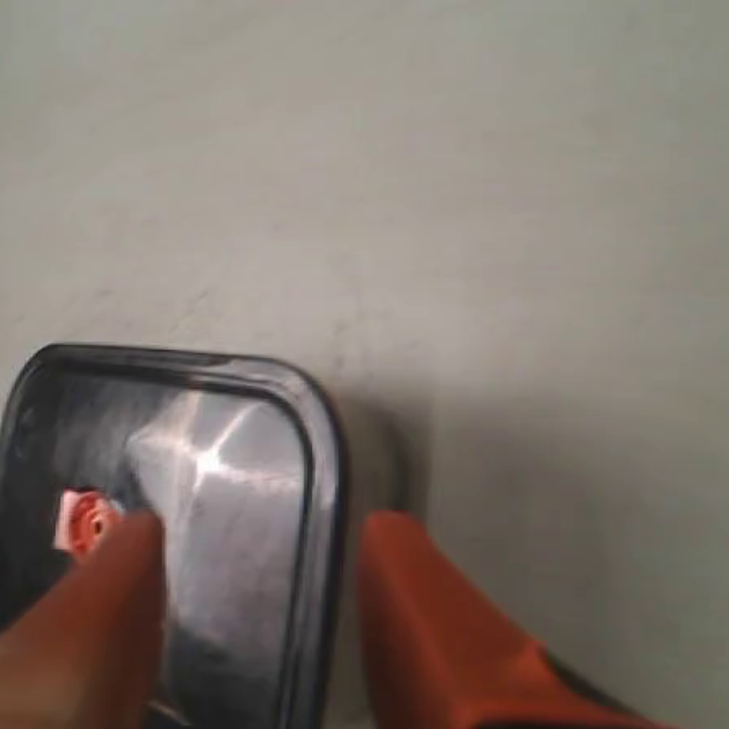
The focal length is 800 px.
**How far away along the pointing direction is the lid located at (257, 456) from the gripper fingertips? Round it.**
16cm

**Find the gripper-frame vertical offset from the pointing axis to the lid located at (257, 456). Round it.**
down: 6cm

